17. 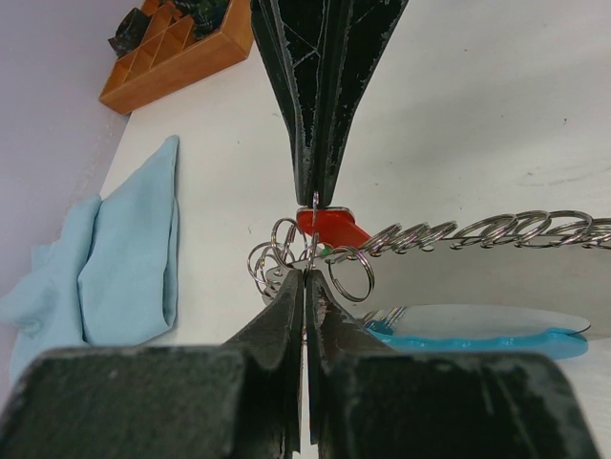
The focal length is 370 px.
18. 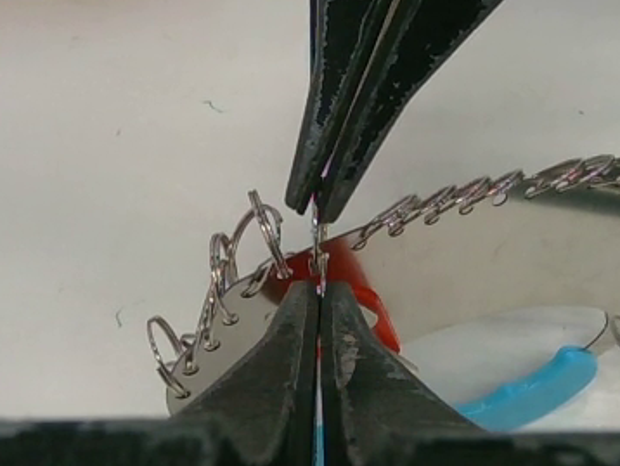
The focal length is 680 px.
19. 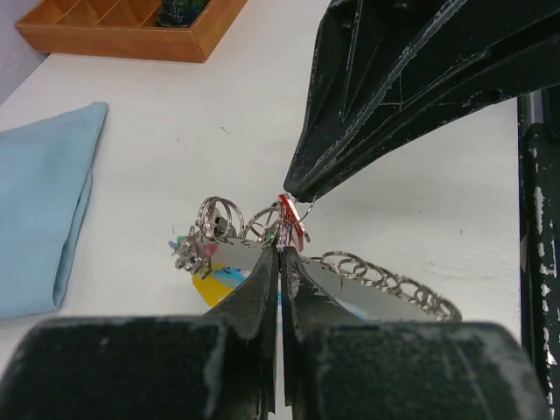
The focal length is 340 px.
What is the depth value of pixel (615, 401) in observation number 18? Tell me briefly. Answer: Depth: 10 in.
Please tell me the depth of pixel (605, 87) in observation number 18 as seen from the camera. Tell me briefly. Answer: 13 in.
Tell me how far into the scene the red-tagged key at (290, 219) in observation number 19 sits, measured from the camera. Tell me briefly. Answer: That's 6 in.
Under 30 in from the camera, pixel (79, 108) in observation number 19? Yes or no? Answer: Yes
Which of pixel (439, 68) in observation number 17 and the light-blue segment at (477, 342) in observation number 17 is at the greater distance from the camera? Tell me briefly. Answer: Pixel (439, 68) in observation number 17.
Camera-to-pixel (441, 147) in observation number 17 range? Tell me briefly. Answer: Pixel (441, 147) in observation number 17 sits about 11 in away.
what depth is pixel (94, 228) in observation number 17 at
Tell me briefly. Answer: 19 in or so.
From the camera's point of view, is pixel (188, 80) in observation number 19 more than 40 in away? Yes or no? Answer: No
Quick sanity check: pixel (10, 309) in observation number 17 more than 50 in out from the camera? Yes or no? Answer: No
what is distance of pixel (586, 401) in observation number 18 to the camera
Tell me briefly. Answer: 10 in from the camera.
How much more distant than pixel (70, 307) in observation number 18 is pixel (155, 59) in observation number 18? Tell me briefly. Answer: By about 4 in.
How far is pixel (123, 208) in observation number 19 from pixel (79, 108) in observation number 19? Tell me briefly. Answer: That's roughly 9 in.
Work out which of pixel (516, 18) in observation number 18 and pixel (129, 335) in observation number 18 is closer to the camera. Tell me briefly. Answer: pixel (129, 335) in observation number 18
